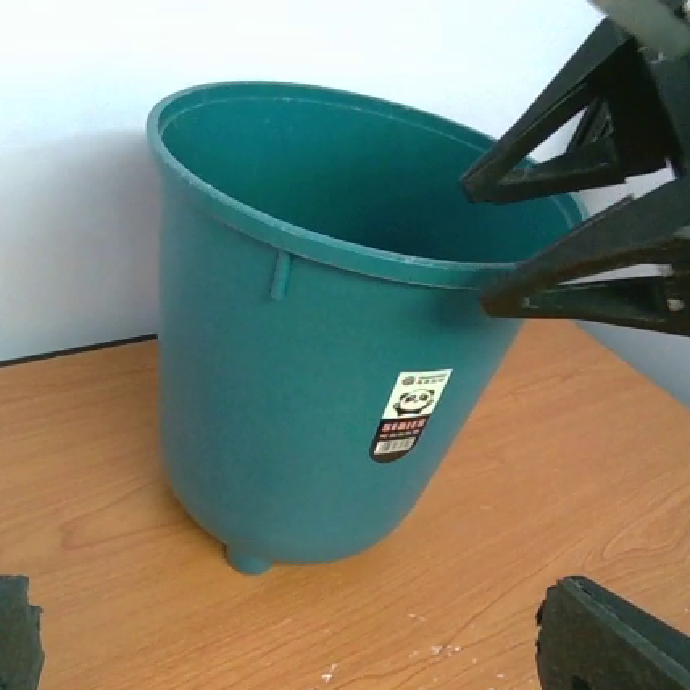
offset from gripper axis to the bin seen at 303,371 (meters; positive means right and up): (0.007, -0.051)
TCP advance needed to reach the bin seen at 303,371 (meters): 0.214
